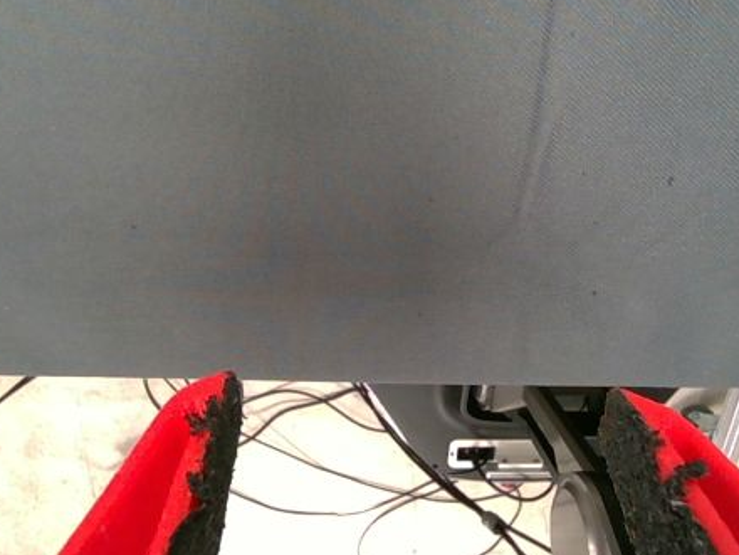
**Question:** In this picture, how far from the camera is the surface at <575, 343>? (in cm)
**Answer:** 24.3 cm.

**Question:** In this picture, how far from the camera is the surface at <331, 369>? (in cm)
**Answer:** 24.5 cm.

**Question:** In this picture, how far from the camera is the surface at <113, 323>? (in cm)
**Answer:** 23.2 cm.

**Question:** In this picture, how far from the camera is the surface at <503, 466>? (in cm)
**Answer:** 103.4 cm.

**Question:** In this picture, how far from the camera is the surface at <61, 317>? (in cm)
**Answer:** 23.0 cm.

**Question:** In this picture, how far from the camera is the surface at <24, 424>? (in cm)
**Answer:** 136.7 cm.

